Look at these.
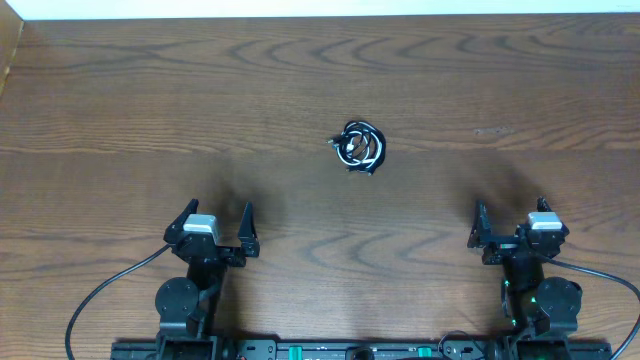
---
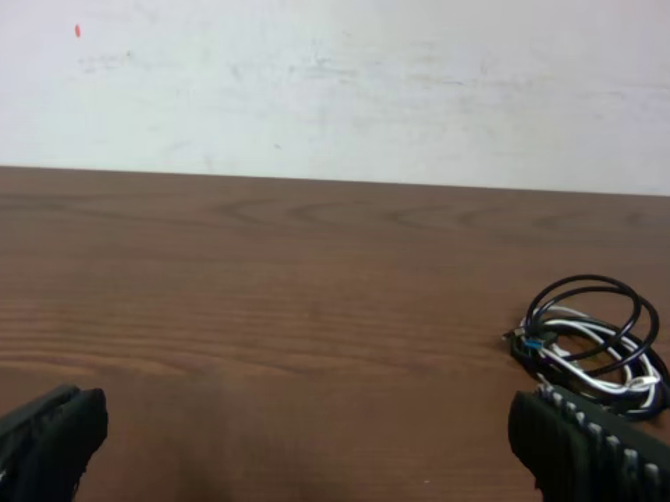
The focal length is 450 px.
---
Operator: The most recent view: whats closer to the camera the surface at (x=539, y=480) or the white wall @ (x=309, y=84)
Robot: Going with the surface at (x=539, y=480).
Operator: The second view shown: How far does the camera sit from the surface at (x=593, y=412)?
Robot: It's roughly 7.9 centimetres from the lens.
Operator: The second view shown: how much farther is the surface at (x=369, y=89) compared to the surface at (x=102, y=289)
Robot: Estimated 20.1 centimetres.
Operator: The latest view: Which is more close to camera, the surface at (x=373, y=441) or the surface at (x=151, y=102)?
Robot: the surface at (x=373, y=441)
